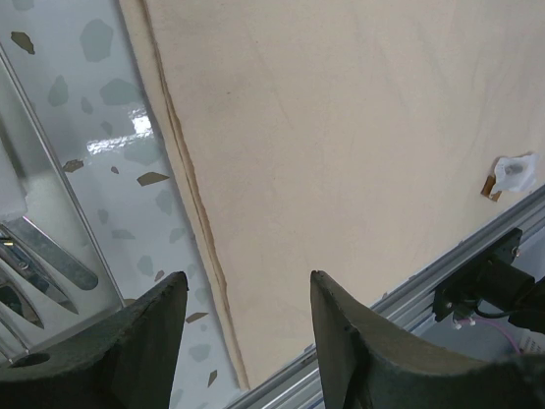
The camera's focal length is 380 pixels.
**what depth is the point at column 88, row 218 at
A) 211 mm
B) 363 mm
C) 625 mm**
A)

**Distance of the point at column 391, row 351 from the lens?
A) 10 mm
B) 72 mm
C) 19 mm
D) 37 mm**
B)

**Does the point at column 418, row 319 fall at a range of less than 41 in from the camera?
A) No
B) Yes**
B)

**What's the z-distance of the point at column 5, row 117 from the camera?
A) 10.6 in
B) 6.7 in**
B)

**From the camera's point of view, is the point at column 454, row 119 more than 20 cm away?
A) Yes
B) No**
A)

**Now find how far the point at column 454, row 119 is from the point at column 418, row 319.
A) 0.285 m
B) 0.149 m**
A)

